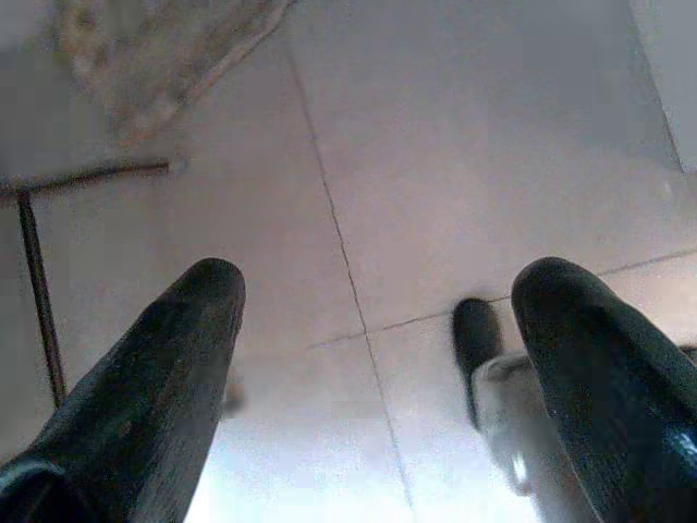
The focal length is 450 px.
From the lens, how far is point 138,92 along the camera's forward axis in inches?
27.81

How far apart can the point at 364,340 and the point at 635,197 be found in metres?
0.417

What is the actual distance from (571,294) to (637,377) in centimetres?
2.4

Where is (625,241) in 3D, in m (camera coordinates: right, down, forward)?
(0.366, -0.026, 0.588)

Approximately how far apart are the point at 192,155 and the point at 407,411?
1.685 ft

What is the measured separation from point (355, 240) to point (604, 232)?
0.340m

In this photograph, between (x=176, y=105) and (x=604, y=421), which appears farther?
(x=176, y=105)

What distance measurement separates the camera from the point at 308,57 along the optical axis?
66.2cm

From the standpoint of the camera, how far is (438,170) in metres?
0.627

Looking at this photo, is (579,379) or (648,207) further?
(648,207)

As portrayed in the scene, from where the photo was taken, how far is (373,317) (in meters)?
0.641

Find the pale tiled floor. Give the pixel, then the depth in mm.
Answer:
[435, 163], 628 mm

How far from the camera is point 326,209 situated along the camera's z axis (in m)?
0.654

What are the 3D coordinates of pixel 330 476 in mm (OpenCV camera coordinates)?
(-33, 321, 654)

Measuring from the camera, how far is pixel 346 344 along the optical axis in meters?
0.649

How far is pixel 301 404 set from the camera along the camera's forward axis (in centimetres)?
66.1

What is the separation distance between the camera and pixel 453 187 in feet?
2.044

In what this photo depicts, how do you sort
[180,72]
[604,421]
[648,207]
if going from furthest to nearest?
[180,72], [648,207], [604,421]
